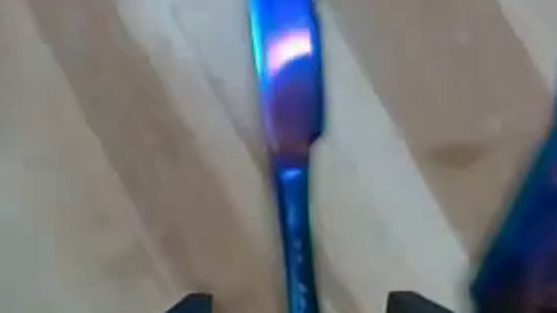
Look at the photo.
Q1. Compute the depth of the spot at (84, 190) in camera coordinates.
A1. 21.2 centimetres

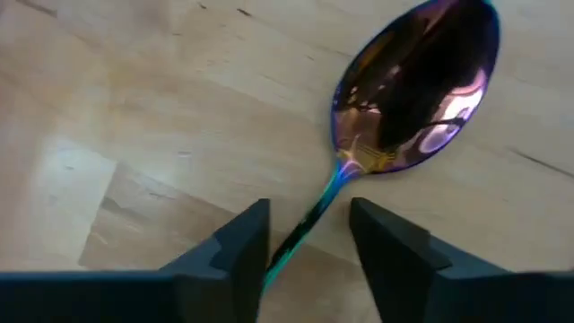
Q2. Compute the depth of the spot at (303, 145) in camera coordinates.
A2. 10.1 centimetres

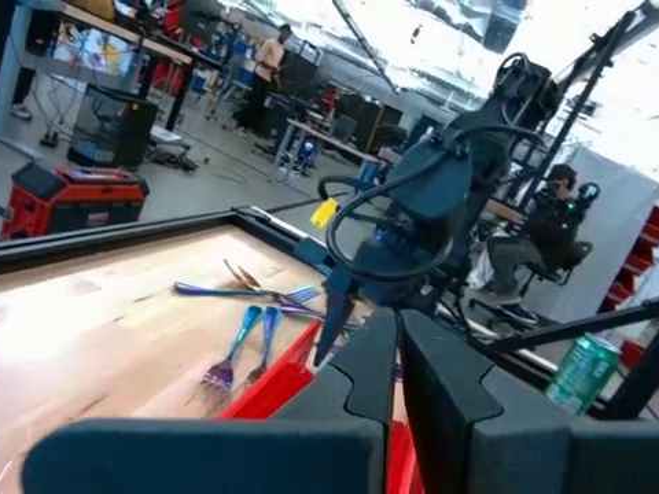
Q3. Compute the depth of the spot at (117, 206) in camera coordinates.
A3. 222.8 centimetres

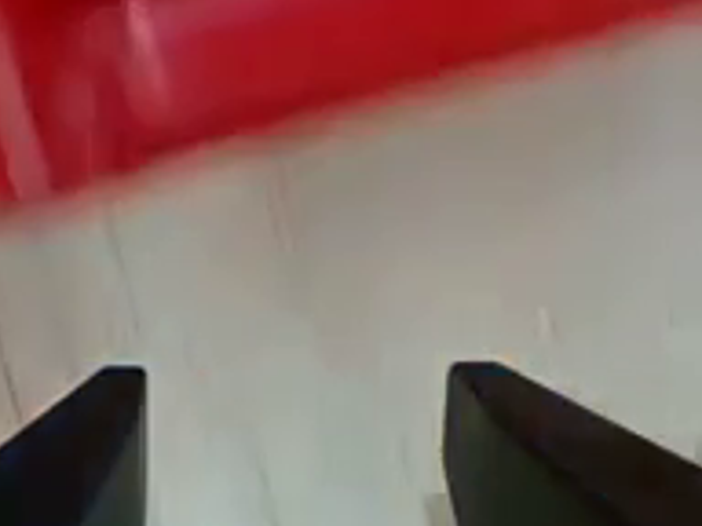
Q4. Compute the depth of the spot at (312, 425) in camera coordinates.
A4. 14.8 centimetres

